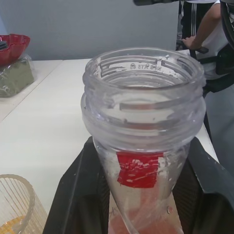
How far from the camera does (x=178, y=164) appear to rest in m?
0.063

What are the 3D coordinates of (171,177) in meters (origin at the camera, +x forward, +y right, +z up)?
(0.065, 0.018, -0.020)

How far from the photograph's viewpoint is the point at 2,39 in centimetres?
57.7

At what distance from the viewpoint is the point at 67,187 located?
6.0 centimetres

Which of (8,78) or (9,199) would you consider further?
(8,78)

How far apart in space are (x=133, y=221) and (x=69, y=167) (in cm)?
3.8

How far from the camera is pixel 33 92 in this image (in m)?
0.482

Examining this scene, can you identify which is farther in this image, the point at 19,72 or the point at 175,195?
the point at 19,72

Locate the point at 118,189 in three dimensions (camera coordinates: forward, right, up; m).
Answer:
(0.066, 0.001, -0.025)

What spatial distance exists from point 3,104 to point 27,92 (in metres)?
0.065

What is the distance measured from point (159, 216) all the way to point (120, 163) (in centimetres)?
3.7

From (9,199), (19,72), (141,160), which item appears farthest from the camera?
(19,72)

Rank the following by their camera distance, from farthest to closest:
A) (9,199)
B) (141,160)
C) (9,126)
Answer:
(9,126), (9,199), (141,160)

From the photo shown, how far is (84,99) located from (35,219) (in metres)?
0.113

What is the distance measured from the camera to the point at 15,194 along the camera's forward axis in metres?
0.162

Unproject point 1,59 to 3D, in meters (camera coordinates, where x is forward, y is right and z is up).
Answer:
(0.451, -0.273, 0.136)

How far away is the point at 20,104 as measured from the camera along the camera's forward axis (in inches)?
17.11

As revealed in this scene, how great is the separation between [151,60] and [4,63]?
0.497 metres

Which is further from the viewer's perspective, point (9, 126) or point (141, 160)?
point (9, 126)

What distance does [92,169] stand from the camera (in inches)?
2.48

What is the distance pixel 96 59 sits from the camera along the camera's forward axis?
0.229ft

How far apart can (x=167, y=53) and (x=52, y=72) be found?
56.4 cm

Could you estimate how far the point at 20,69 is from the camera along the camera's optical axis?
0.491 m
